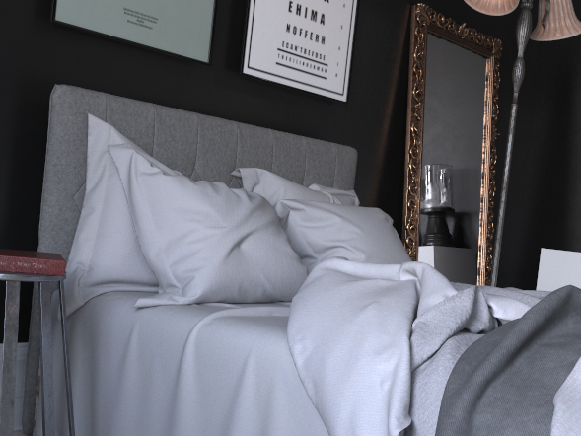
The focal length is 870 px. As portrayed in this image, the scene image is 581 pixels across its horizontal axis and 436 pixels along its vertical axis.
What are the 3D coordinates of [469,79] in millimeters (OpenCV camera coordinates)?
(1111, -860, 5439)

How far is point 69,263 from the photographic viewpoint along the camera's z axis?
313cm

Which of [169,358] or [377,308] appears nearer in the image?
[377,308]

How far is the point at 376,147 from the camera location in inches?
192

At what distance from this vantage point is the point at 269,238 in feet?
10.4

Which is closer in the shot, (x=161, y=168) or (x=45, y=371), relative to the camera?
(x=45, y=371)

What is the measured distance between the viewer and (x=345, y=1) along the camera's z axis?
4496mm

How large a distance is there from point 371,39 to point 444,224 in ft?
3.95

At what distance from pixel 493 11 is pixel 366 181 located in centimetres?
111

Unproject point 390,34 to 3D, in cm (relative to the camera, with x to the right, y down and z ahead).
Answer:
(55, -102, 488)

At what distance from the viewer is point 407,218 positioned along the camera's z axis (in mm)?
4928

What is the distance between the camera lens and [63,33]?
11.1ft

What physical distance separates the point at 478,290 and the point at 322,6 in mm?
2369

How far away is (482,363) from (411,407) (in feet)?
0.69

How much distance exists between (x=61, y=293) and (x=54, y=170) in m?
0.76

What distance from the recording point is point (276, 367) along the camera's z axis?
7.95ft

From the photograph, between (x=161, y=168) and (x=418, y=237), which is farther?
(x=418, y=237)

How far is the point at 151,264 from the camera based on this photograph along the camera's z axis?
3048 mm

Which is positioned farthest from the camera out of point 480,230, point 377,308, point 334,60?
point 480,230

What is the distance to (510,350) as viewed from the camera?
1.97 m

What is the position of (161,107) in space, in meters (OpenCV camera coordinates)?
(-0.52, -0.44, 3.56)

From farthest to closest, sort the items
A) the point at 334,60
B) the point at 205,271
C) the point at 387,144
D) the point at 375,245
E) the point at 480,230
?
the point at 480,230 > the point at 387,144 > the point at 334,60 > the point at 375,245 > the point at 205,271

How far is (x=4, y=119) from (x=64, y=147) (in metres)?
0.23
